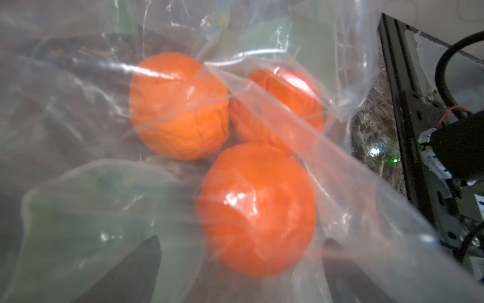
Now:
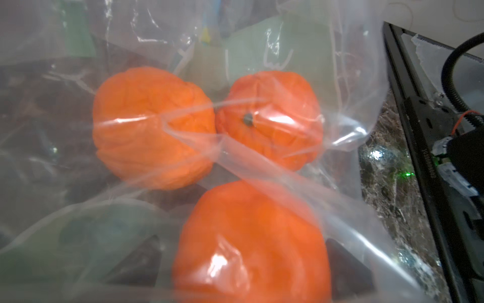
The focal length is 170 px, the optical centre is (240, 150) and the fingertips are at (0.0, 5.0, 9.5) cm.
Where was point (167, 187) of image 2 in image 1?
[182, 157]
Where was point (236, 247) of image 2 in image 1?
[250, 184]
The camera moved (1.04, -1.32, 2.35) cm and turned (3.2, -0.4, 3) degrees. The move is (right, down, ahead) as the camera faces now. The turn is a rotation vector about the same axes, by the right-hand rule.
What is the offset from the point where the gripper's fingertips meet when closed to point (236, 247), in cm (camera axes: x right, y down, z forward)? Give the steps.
Match in image 1: (250, 184)
Lens distortion: small
Corrected for the turn = (250, 184) rotated by (-3.2, 0.4, -3) degrees = (253, 193)
Shift in y = 193 - 247 = -54 px
Pixels from centre = 193 - 150 = 43 px
Depth = (focal length · move down - pixels from centre · move ahead) / shift = (170 · (-1.32) - 43 · 2.35) / (-54) = (-224.4 - 101.05) / (-54) = -325.45 / (-54) = 6.0 cm
Right of the camera ≈ -0.1 cm
Down from the camera ≈ 3.2 cm
Offset = (right, down, depth) - fingertips = (-0.1, 3.2, 6.0) - (0.0, 5.0, 9.5) = (-0.1, -1.8, -3.5) cm
Between the fingers? no
